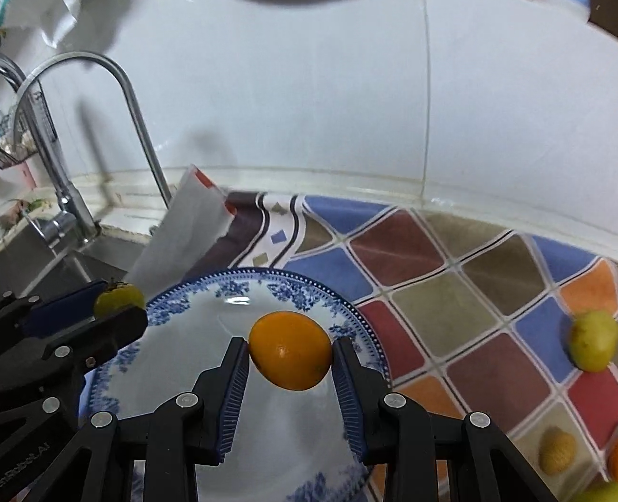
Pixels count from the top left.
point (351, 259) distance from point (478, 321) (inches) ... 4.9
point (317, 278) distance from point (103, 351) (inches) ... 7.2
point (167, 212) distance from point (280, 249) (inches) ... 4.5
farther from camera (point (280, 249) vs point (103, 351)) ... point (280, 249)
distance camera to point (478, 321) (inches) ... 7.8
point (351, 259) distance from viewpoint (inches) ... 10.5
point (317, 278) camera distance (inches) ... 9.9
